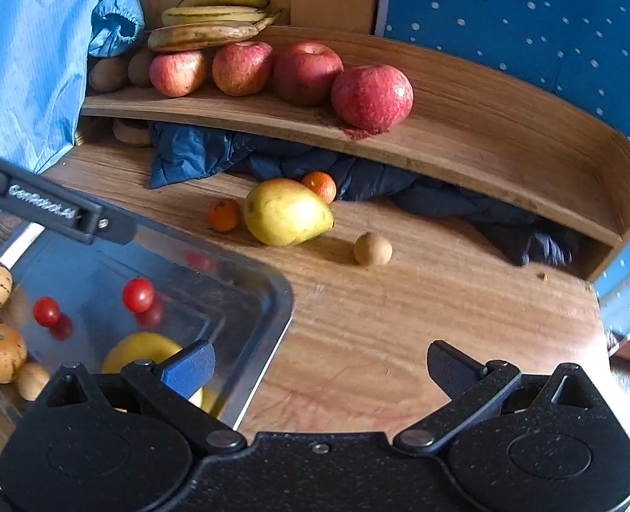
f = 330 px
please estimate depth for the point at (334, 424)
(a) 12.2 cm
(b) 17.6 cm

(b) 17.6 cm

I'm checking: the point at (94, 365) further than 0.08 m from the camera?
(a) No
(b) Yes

(b) Yes

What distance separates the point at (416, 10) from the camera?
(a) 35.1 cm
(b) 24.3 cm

(b) 24.3 cm

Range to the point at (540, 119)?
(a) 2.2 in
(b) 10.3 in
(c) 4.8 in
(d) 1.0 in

(b) 10.3 in

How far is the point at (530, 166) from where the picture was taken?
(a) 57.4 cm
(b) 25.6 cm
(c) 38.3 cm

(b) 25.6 cm

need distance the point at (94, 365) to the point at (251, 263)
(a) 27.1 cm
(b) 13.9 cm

(b) 13.9 cm

